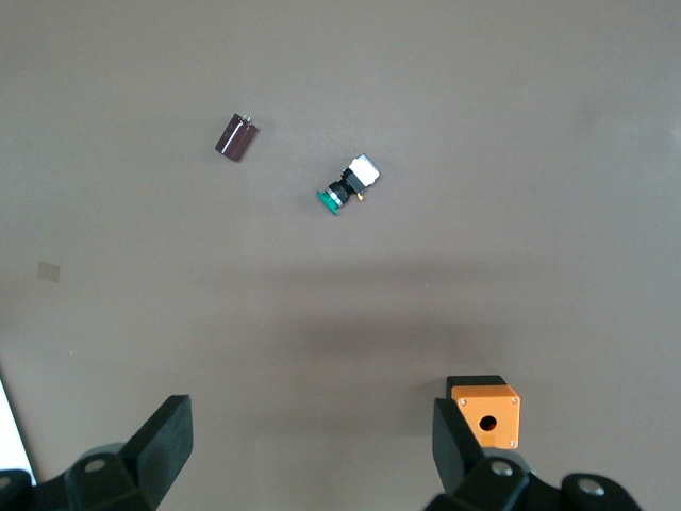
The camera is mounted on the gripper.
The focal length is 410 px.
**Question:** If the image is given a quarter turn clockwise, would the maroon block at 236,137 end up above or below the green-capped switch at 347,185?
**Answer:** above

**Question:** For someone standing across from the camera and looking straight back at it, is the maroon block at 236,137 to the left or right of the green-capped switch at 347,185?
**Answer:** right

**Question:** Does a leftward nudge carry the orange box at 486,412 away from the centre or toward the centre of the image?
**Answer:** toward the centre

